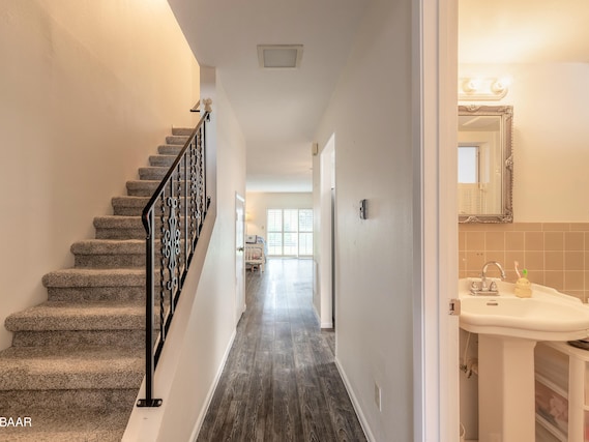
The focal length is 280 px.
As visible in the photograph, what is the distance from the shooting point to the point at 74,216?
2082 millimetres

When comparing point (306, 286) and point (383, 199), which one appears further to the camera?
point (306, 286)

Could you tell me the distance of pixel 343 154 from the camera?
8.00 ft

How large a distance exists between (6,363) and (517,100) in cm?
338

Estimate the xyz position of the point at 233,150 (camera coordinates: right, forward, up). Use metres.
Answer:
(-0.74, 3.29, 0.84)

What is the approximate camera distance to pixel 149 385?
121 centimetres

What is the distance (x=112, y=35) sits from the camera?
2557mm

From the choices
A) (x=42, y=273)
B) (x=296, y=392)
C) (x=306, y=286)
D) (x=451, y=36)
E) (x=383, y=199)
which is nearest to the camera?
(x=451, y=36)

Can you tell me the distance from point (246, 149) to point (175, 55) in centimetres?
172

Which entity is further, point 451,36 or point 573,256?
point 573,256

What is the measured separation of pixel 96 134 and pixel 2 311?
1.51 metres

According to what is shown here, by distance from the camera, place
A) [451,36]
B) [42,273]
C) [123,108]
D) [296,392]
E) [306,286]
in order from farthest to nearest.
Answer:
[306,286], [123,108], [296,392], [42,273], [451,36]

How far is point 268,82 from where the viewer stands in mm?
2588

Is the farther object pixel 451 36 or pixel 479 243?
pixel 479 243

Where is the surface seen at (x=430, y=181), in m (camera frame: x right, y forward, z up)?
(0.52, 1.10, 0.15)

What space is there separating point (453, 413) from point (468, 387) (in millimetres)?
772

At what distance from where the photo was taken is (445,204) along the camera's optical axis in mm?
1097

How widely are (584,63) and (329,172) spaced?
2.41m

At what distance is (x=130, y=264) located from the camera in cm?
208

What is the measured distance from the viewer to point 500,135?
1915 millimetres

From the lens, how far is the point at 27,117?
166 cm

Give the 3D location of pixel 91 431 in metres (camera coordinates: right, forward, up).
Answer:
(-0.91, 1.20, -0.94)

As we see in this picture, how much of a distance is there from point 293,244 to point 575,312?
1081 centimetres
